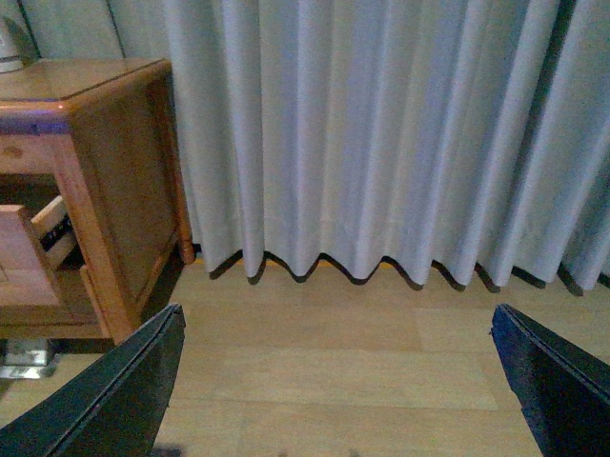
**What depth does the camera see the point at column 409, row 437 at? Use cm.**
The distance from the camera to the point at column 409, row 437 is 62.5 cm.

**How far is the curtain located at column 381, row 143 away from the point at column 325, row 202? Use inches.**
Between the curtain located at column 381, row 143 and the point at column 325, row 202, the distance is 8.0 in.

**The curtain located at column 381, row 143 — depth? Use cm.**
The z-distance from the camera to the curtain located at column 381, row 143 is 75.2 cm.

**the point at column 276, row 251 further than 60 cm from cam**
yes

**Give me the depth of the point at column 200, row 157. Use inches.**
In camera coordinates, the point at column 200, row 157 has a depth of 30.8 in.

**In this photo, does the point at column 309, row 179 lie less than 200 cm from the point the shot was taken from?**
yes

